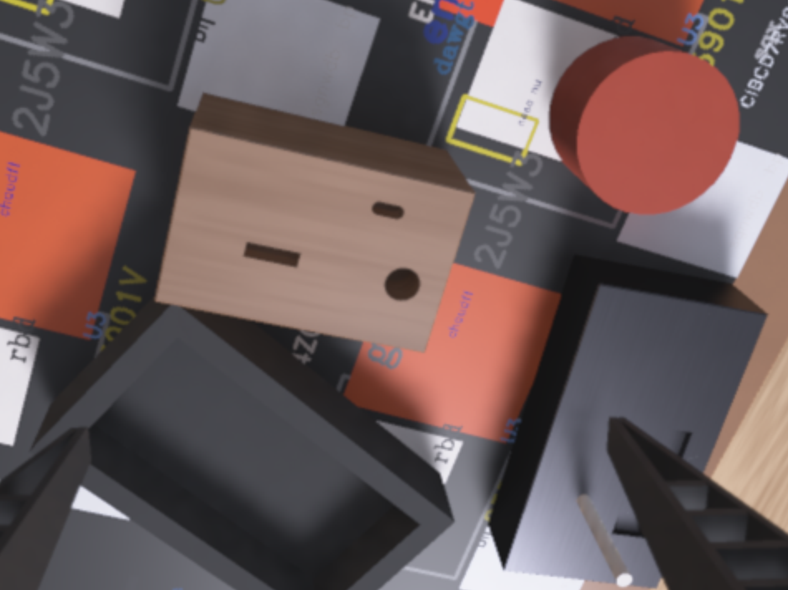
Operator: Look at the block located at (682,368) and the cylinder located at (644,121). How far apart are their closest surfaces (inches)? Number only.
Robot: 1.0
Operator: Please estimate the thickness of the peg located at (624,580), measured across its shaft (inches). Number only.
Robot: 0.2
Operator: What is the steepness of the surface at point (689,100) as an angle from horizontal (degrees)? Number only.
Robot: 0
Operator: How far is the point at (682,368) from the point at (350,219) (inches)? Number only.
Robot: 5.2
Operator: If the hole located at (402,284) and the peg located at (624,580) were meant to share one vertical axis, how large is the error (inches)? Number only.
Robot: 4.7
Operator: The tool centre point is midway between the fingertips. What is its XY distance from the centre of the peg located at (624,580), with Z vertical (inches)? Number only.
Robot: 5.5
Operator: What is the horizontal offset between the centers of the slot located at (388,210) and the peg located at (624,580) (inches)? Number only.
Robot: 5.5
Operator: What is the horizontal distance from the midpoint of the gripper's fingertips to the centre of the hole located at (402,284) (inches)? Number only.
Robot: 1.0
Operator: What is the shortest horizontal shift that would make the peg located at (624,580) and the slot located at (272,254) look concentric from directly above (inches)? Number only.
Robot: 5.9
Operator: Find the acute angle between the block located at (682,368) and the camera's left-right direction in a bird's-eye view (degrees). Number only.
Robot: 77
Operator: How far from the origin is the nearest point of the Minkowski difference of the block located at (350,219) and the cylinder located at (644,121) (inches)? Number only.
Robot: 1.4
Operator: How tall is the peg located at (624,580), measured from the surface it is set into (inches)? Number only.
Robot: 1.6
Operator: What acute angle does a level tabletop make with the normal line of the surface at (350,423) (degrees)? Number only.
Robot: 0
